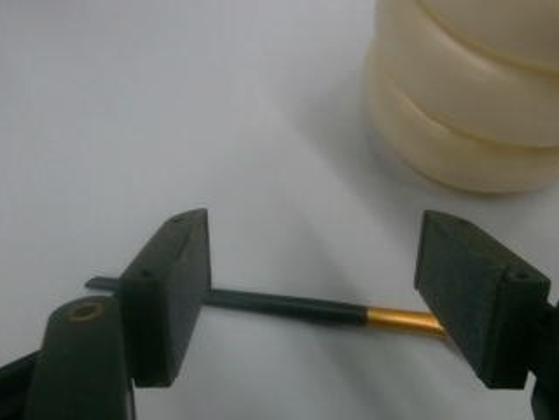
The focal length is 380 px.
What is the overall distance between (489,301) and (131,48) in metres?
0.212

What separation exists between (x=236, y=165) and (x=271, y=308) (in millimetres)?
68

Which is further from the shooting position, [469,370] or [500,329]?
[469,370]

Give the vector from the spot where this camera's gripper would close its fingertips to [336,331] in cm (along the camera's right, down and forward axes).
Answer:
(1.3, 3.9, 3.0)

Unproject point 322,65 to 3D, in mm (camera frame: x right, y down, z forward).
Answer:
(22, -75, 198)

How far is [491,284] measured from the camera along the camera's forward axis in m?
0.071

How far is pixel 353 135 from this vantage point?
0.586 ft

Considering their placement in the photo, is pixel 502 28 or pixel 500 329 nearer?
pixel 500 329

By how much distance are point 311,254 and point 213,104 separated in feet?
0.300

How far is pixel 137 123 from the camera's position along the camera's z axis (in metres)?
0.187

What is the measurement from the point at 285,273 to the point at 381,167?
0.065 meters

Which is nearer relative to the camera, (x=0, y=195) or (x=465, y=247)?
(x=465, y=247)

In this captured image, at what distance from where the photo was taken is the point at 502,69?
0.109m

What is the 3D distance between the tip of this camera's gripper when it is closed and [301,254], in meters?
0.045

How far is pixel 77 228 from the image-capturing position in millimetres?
164

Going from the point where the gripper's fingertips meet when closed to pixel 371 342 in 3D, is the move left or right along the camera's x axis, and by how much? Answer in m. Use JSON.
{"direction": "right", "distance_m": 0.025}

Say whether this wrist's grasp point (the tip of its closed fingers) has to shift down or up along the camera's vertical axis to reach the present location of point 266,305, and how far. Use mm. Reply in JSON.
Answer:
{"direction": "down", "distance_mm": 29}

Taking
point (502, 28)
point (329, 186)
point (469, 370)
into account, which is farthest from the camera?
point (329, 186)

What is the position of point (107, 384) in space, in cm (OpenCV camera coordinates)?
(-2.3, 2.3, 5.0)

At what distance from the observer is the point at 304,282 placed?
0.494 ft

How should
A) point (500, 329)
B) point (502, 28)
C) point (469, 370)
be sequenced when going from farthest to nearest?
point (469, 370) > point (502, 28) > point (500, 329)

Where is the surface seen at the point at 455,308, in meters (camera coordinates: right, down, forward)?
(0.038, 0.022, 0.083)

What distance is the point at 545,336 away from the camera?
0.065 metres

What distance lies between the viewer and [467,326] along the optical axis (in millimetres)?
78

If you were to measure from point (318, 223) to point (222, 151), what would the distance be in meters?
0.057

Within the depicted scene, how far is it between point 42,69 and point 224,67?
0.326ft

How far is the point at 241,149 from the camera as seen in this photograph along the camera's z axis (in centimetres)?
17.8
